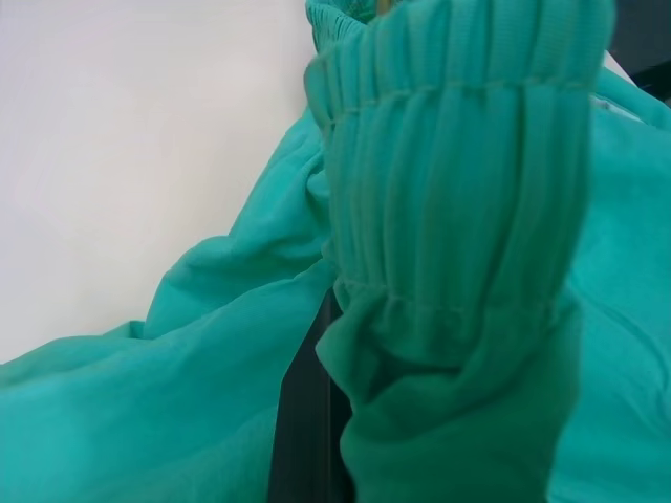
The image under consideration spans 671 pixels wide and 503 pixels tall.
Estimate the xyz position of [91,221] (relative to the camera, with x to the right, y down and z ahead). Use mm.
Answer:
(-137, -18, 230)

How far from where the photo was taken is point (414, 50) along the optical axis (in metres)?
0.058

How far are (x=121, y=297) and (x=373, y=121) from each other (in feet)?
0.617

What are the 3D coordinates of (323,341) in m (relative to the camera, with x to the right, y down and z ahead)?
(-0.002, 0.014, 0.066)

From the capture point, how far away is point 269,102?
0.800 ft

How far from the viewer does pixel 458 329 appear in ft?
0.200

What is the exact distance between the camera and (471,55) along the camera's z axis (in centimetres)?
5.6

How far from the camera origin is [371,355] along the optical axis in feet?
0.212

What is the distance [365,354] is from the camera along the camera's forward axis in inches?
2.53

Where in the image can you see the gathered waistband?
(451,188)

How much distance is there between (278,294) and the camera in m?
0.098

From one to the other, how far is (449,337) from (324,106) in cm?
4.3

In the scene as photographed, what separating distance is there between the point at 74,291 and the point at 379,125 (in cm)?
21.0

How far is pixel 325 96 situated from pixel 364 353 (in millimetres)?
42

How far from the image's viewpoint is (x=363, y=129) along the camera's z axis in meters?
0.064
